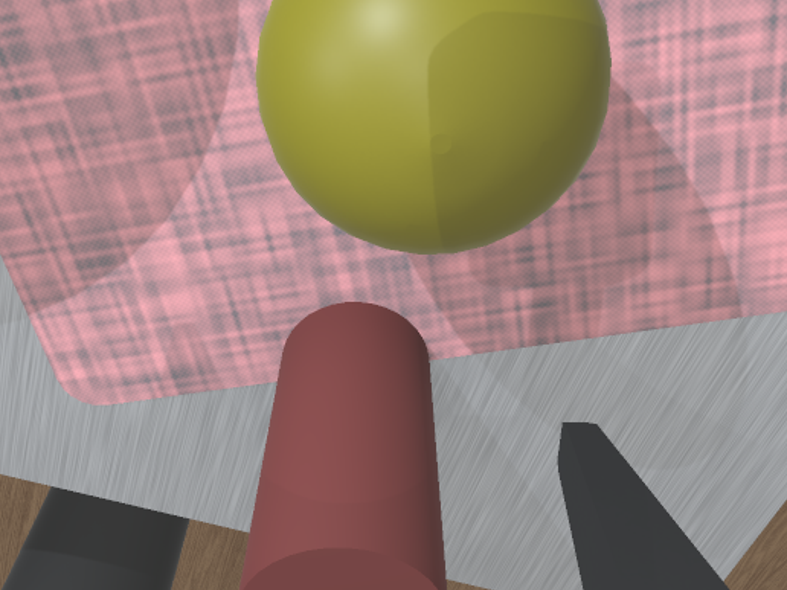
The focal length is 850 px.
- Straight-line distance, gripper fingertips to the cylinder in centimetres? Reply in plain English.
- About 4.5 cm.
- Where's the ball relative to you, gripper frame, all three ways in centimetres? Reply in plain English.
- The ball is 2.5 cm right, 4.5 cm up and 3.1 cm forward.
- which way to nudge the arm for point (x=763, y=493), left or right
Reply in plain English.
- My answer: right.
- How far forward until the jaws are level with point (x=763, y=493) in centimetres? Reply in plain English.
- 10.3 cm forward.
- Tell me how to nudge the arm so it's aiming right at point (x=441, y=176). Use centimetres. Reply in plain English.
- Go 2.7 cm right and 3.0 cm up.
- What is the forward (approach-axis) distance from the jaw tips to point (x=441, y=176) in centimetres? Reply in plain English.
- 3.1 cm.
